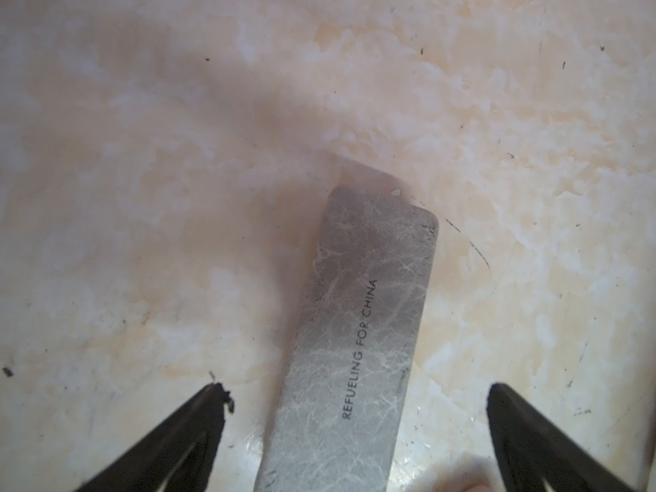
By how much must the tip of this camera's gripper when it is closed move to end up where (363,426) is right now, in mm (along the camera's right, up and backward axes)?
(10, -36, -44)

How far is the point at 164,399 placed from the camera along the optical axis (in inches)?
6.29

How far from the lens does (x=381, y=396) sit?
0.141m

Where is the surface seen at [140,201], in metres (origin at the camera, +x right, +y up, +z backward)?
(-0.104, 0.024, -0.164)

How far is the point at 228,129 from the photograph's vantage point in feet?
0.565

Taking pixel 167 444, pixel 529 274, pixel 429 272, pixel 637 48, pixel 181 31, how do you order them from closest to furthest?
pixel 167 444 → pixel 429 272 → pixel 181 31 → pixel 529 274 → pixel 637 48

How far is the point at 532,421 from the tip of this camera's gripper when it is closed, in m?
0.053

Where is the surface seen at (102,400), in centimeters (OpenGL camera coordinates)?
(-11.7, -7.6, -15.6)

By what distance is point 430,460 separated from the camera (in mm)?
176

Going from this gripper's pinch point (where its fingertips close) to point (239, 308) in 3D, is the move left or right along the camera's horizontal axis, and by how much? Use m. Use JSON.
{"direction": "left", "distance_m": 0.059}

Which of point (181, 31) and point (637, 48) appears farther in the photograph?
point (637, 48)

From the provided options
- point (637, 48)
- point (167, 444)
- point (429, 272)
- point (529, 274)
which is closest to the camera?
point (167, 444)

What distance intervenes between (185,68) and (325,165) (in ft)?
0.319

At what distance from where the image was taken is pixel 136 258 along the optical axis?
0.162 metres

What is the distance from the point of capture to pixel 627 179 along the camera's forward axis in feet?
0.688

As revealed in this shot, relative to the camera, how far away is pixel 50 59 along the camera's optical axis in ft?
0.535

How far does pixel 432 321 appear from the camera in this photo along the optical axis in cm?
18.1

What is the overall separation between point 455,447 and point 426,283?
0.115m

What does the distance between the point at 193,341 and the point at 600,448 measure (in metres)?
0.298

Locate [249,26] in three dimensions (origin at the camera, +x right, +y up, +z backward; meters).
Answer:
(-0.048, 0.130, -0.178)

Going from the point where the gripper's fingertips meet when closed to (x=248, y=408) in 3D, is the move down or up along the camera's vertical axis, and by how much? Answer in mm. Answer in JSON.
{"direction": "down", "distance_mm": 38}

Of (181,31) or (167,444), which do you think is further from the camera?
(181,31)

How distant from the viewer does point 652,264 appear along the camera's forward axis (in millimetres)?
208

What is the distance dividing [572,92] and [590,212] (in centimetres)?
9.4

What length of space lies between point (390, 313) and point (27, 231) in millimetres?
193

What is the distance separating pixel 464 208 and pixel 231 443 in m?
0.202

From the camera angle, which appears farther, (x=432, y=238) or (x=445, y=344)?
(x=445, y=344)
